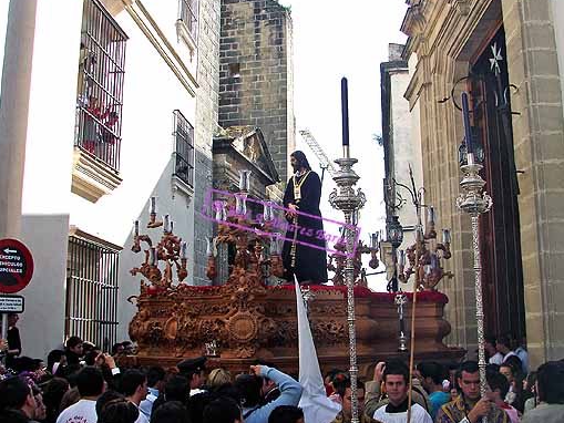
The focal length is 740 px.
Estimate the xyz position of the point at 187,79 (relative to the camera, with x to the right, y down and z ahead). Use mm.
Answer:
(-2111, -2967, 16438)

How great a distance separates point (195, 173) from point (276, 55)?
881 centimetres

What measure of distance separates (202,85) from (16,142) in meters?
10.3

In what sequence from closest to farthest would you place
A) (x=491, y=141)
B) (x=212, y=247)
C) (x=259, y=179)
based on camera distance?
(x=212, y=247) → (x=491, y=141) → (x=259, y=179)

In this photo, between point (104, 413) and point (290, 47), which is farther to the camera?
point (290, 47)

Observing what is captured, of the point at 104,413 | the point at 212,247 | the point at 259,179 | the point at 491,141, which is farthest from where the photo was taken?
the point at 259,179

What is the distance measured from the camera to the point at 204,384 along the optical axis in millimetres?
5349

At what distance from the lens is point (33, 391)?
14.4 ft

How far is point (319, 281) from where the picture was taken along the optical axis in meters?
8.86

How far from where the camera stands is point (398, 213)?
75.9ft

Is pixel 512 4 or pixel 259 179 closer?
pixel 512 4

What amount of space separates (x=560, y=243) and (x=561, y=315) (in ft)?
2.48

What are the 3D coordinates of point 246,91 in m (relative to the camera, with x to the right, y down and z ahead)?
(-1.19, -4.02, 24.53)

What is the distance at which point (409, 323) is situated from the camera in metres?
8.07

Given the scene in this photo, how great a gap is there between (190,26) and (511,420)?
46.5ft

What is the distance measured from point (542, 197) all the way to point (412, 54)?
929 cm

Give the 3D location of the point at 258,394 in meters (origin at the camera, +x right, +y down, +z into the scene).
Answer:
(-0.14, 1.07, 4.32)

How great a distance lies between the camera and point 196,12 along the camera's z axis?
17.4 metres

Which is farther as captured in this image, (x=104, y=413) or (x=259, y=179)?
(x=259, y=179)

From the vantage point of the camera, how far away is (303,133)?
4287 cm

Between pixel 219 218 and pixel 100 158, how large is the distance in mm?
4897

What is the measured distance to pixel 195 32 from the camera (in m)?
17.5

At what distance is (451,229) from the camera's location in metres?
12.7
